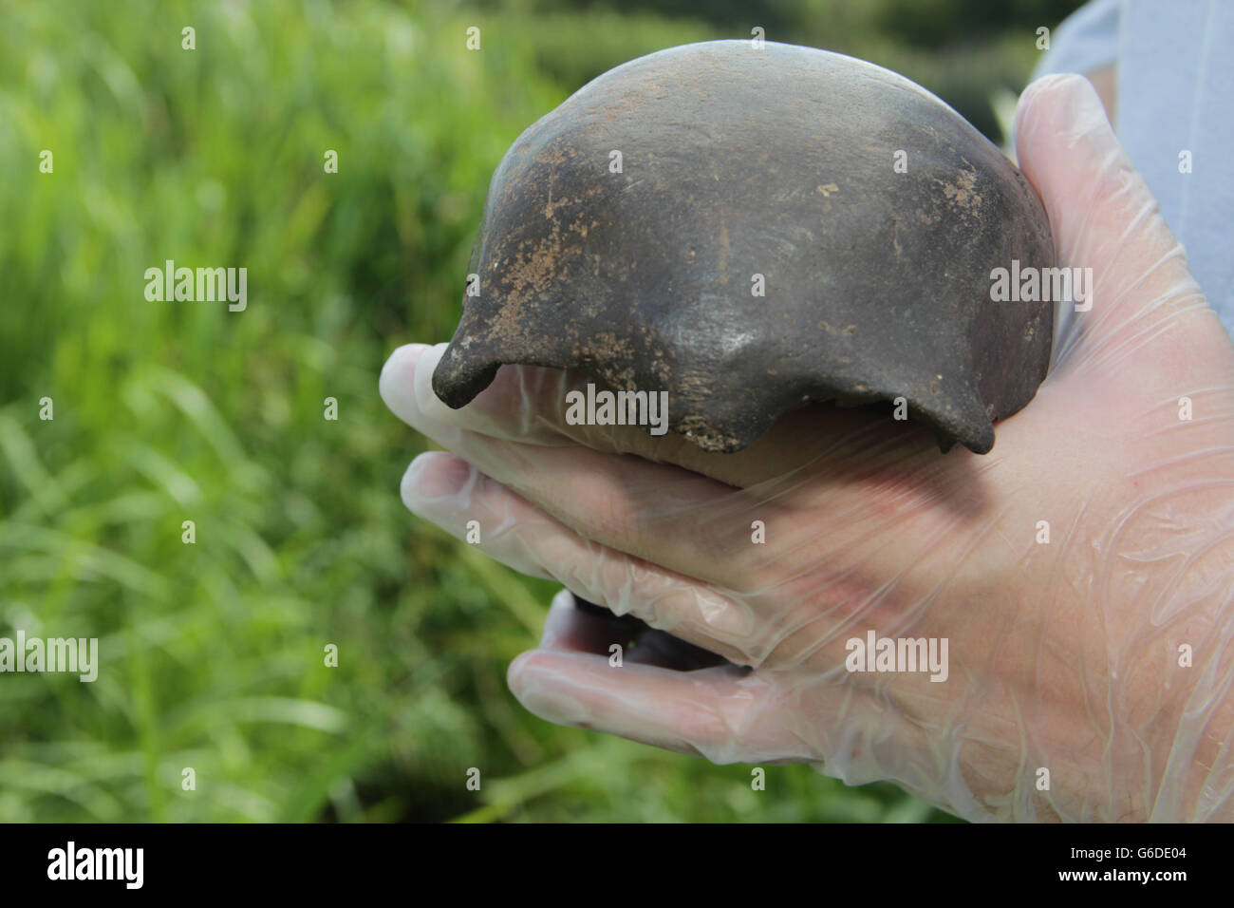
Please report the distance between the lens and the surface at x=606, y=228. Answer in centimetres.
Roughly 32.9 cm from the viewpoint.
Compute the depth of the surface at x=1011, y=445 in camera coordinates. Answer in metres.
Estimated at 0.383 m.
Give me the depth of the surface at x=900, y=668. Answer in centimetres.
That's 39.5 cm.
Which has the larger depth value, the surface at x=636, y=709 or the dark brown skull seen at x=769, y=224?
The surface at x=636, y=709 is the more distant one.
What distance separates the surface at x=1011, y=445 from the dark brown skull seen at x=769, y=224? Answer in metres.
Roughly 0.102 m in a straight line.
